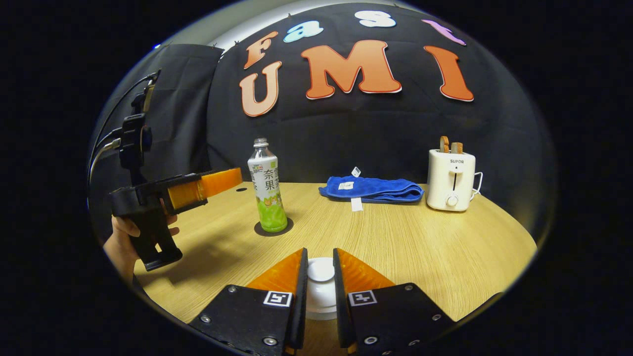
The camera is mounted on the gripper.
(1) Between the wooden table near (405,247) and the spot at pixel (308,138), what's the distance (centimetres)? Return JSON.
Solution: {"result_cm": 55.2}
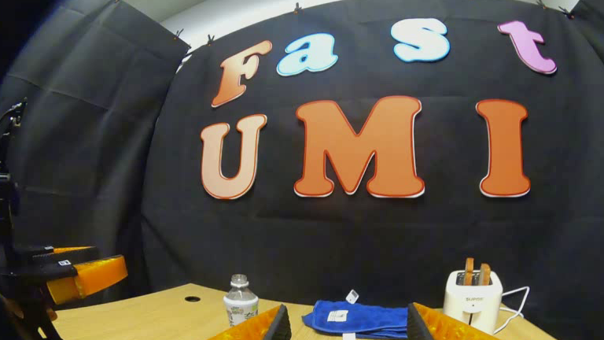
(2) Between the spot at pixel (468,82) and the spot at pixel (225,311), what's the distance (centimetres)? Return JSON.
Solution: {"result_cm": 104.3}
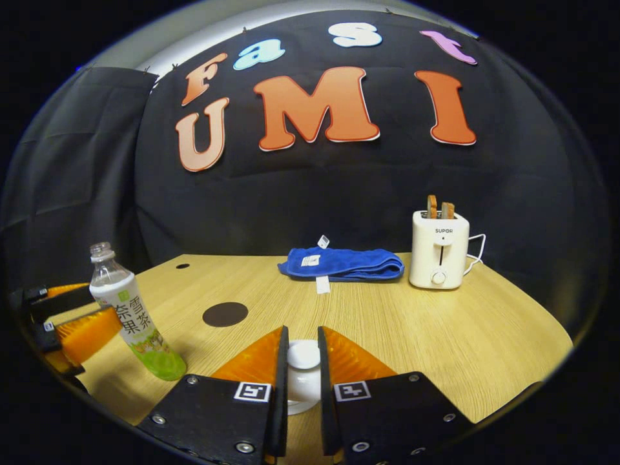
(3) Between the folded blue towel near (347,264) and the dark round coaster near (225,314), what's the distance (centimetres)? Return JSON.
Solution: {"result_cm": 31.5}
